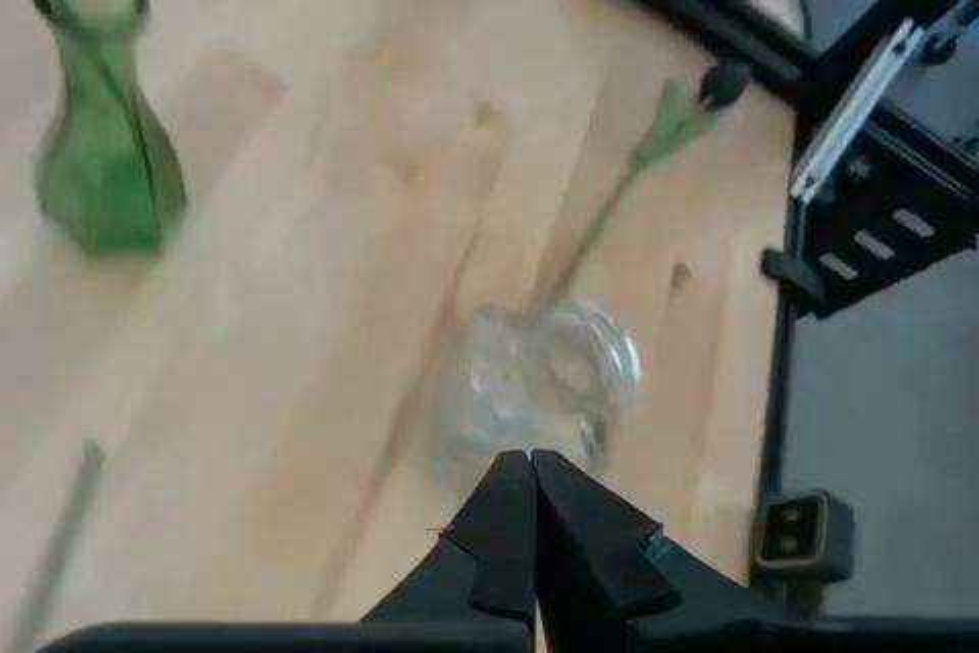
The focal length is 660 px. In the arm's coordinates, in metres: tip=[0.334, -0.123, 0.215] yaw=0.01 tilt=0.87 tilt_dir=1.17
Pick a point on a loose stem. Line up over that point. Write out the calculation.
Loose stem: pixel (62, 551)
Going straight down, the gripper lands at: (274, 603)
Gap right in the image ≈ -0.088 m
Gap up in the image ≈ 0.016 m
Image right, in the arm's axes = (cos(yaw), sin(yaw)) = (cos(0.01), sin(0.01)) = (1.000, 0.010)
Image up, in the arm's axes = (-sin(yaw), cos(yaw)) = (-0.010, 1.000)
Move = gap right * image right + gap up * image up = -0.088 * (1.000, 0.010) + 0.016 * (-0.010, 1.000) = (-0.088, 0.015) m
New position = tip + move = (0.334, -0.123) + (-0.088, 0.015) = (0.246, -0.108) m
Length of the move = sqrt((-0.088)^2 + 0.015^2) = 0.089 m
Already lined up (within 0.02 m)? 0.089 >= 0.02, so no
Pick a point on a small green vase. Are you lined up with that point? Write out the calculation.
Small green vase: pixel (107, 152)
Going straight down, the gripper lands at: (274, 603)
Gap right in the image ≈ -0.100 m
Gap up in the image ≈ 0.168 m
Image right, in the arm's axes = (cos(yaw), sin(yaw)) = (cos(0.01), sin(0.01)) = (1.000, 0.010)
Image up, in the arm's axes = (-sin(yaw), cos(yaw)) = (-0.010, 1.000)
Move = gap right * image right + gap up * image up = -0.100 * (1.000, 0.010) + 0.168 * (-0.010, 1.000) = (-0.102, 0.167) m
New position = tip + move = (0.334, -0.123) + (-0.102, 0.167) = (0.232, 0.044) m
Length of the move = sqrt((-0.102)^2 + 0.167^2) = 0.196 m
Lined up (within 0.02 m)? 0.196 >= 0.02, so no
